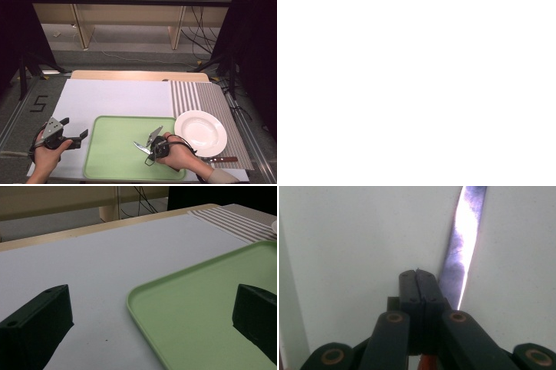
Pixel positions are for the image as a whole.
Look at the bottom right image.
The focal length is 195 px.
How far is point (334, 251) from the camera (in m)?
0.121
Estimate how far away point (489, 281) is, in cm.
10.7
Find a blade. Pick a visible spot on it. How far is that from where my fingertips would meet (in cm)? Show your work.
Where the fingertips would meet: at (412, 283), depth ≈ 11.2 cm
Blade: at (463, 232), depth ≈ 11.1 cm
Forward = object depth - fingertip depth = 11.1 - 11.2 = -0.1 cm
Right of the fingertips ≈ 2.9 cm
Down from the fingertips ≈ -2.9 cm
Straight-line distance = √(forward² + right² + down²) = √((-0.1)² + 2.9² + (-2.9)²) = 4.1 cm
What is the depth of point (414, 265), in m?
0.114
